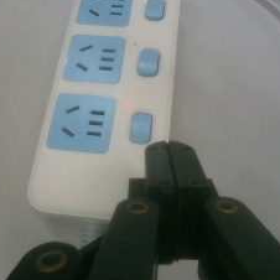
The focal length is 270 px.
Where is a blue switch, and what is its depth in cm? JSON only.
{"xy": [140, 128], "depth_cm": 14.7}
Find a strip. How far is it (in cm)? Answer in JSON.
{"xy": [86, 120], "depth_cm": 14.9}
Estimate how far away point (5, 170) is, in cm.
17.1
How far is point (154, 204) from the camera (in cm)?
7.5
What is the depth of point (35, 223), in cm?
16.0
